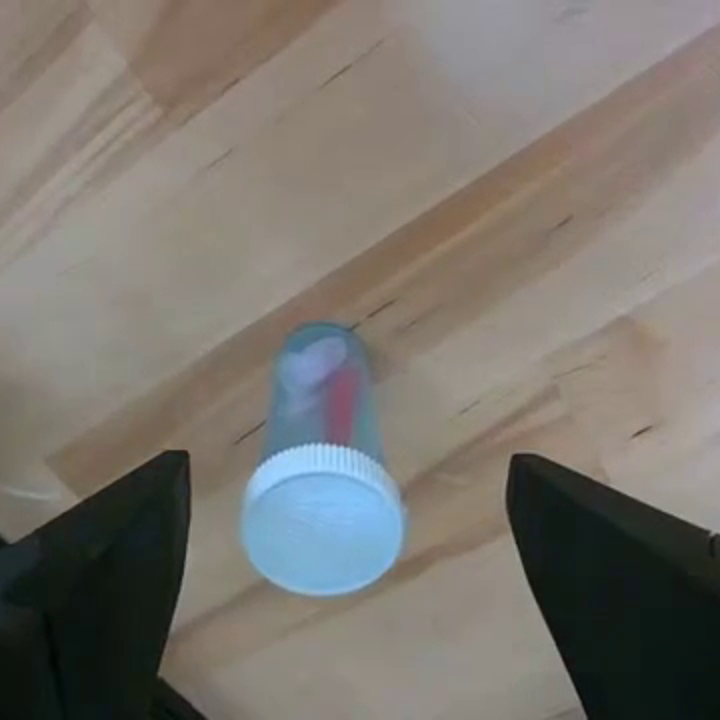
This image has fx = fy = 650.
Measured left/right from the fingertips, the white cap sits 0.006 m left.
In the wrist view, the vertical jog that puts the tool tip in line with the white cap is 0.002 m down.
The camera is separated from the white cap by 0.099 m.
